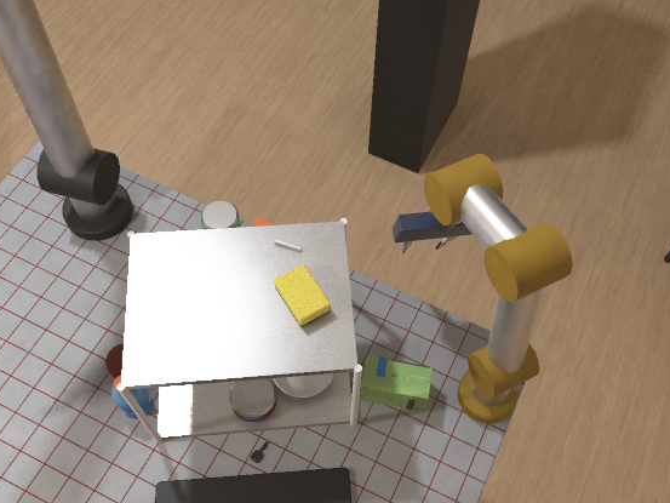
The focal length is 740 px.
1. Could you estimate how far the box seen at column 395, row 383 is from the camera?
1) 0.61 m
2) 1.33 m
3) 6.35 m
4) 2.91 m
2
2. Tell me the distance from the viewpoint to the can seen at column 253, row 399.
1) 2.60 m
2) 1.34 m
2
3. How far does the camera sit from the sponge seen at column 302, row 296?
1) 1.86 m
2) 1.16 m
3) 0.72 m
2
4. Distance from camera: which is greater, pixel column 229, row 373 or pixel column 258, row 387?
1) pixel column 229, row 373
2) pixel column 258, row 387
2
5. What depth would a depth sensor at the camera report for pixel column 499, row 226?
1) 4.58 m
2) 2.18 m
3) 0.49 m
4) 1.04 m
4
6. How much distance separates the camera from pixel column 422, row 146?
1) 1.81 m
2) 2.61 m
2
